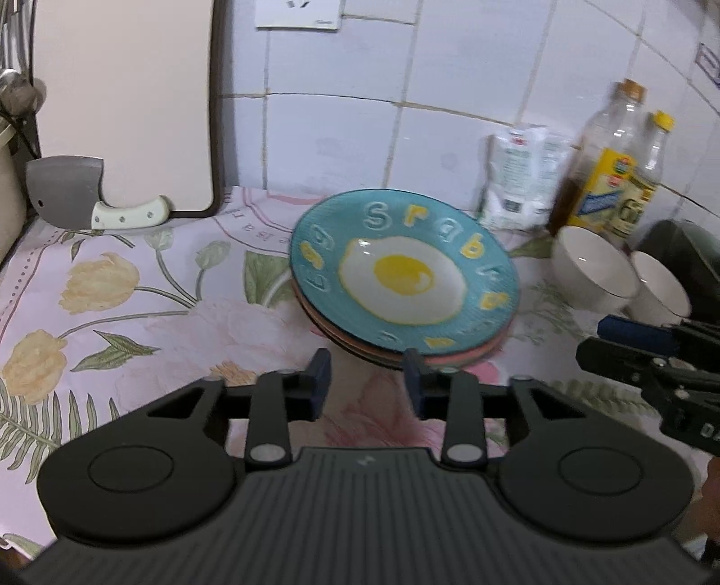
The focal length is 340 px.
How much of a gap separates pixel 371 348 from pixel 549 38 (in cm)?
39.2

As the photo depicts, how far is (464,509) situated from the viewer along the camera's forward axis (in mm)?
43

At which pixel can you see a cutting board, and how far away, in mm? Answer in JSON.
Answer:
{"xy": [122, 104], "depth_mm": 256}

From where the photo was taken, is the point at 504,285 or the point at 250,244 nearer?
the point at 504,285

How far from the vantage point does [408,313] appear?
26.6cm

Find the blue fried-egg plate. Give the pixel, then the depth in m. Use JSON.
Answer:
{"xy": [401, 275], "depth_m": 0.297}

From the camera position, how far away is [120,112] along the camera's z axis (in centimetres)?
26.1

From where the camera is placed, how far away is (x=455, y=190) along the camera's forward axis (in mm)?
424

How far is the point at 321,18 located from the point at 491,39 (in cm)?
18.5

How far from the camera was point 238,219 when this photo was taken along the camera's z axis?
352 mm

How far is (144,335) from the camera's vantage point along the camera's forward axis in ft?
0.781

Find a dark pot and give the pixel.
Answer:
(689, 257)

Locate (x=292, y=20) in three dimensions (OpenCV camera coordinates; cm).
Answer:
(-6.8, -25.7, 25.7)

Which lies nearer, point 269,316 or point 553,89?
point 269,316

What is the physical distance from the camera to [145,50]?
0.226 metres

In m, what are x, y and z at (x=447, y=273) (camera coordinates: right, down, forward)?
(0.081, -0.005, 0.307)

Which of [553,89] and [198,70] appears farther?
[553,89]

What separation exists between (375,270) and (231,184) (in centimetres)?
23.3

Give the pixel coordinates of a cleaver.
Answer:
(68, 194)

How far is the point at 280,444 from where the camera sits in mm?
62

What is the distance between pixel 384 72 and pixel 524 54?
16.7 cm
